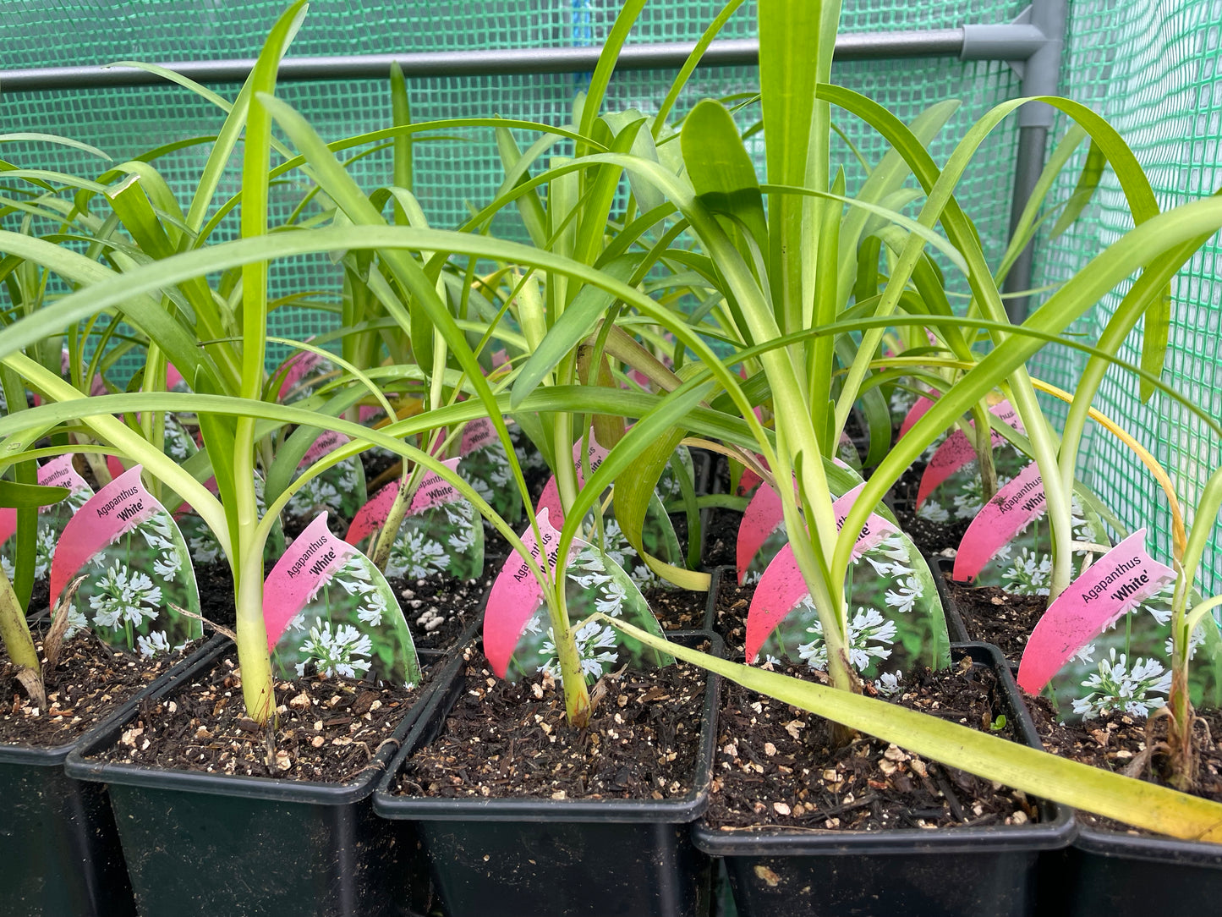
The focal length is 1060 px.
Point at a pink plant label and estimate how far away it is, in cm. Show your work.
Position in the image: (792, 581)
Endpoints: (746, 639), (875, 513)
Apparent size = sqrt((875 - 746)**2 + (639 - 513)**2) = 180 px
True size ~ 5.6 cm
Distance = focal length * true size / apparent size = 1060 * 5.6 / 180 = 33.0 cm
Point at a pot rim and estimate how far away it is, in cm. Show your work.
Position in the image: (550, 806)
Endpoints: (376, 788), (711, 760)
Apparent size = sqrt((711 - 376)**2 + (788 - 760)**2) = 336 px
True size ~ 9.2 cm
Distance = focal length * true size / apparent size = 1060 * 9.2 / 336 = 29.0 cm
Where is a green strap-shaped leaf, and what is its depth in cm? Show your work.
Position in the image: (724, 170)
Endpoints: (695, 107), (759, 249)
Apparent size = sqrt((759 - 695)**2 + (249 - 107)**2) = 156 px
True size ~ 3.8 cm
Distance = focal length * true size / apparent size = 1060 * 3.8 / 156 = 25.8 cm
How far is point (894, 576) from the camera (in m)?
0.33
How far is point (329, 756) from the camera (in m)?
0.32
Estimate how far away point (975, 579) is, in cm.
39.8
